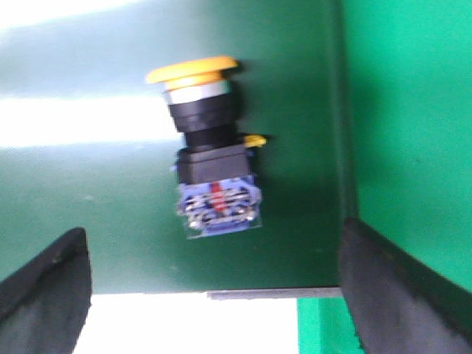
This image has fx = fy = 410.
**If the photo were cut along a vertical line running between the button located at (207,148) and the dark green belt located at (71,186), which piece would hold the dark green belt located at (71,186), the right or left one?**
left

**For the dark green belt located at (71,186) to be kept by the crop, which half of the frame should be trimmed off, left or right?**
right

